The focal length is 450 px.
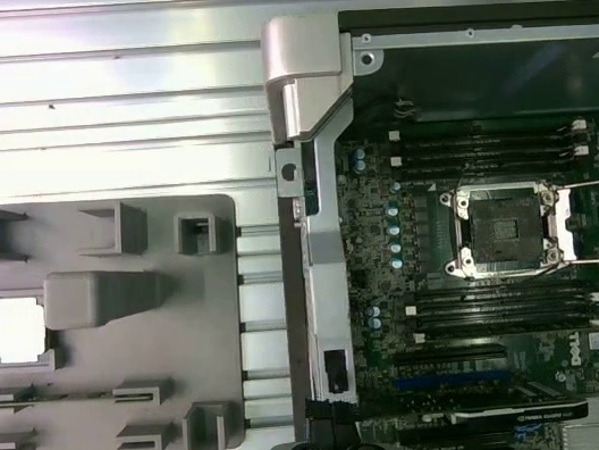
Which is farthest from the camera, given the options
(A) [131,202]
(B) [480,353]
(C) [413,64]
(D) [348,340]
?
(A) [131,202]

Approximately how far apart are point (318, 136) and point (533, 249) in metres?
0.23

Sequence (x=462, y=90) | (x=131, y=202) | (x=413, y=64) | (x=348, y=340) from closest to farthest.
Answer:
(x=348, y=340) < (x=413, y=64) < (x=462, y=90) < (x=131, y=202)

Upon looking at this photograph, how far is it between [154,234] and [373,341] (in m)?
0.20

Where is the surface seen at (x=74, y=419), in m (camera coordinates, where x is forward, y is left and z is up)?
(0.355, 0.183, -0.158)

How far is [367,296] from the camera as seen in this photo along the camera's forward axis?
355 mm

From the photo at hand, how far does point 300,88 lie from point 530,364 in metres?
0.29

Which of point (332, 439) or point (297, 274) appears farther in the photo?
point (297, 274)

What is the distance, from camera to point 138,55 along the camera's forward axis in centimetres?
39.1

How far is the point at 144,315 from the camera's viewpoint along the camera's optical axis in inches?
14.27

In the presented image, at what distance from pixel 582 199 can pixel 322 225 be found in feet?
0.86

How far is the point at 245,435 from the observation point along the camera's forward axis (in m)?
0.36

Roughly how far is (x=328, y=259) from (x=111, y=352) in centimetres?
24.2

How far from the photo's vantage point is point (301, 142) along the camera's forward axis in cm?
22.8

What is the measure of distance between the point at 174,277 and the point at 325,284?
0.651 feet

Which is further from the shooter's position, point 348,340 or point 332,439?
point 348,340

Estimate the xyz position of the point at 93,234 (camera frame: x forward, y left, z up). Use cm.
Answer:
(36.8, 16.9, -0.8)

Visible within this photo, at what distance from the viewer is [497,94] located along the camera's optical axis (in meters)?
0.32

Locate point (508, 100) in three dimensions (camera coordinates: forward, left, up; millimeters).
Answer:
(333, -154, 91)

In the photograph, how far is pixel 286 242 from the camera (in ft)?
1.18

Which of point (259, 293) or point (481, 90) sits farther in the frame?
point (259, 293)

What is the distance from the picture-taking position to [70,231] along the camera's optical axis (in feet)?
1.21

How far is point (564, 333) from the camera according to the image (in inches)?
13.91
